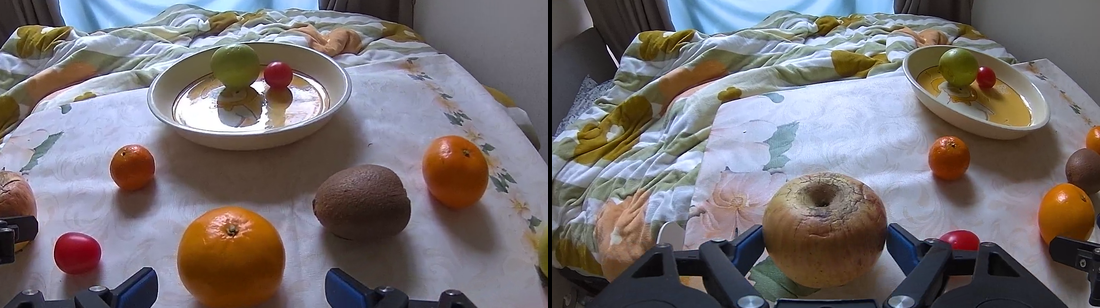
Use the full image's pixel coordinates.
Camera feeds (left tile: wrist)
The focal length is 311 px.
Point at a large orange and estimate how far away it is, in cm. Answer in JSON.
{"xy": [231, 257], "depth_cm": 14.5}
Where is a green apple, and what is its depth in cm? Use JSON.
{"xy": [235, 64], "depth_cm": 28.7}
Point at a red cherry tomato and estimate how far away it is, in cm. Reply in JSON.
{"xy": [278, 74], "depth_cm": 29.6}
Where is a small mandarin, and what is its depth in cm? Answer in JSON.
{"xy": [132, 166], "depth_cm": 22.3}
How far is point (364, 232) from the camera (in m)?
0.174
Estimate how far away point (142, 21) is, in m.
1.307
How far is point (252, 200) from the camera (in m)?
0.221
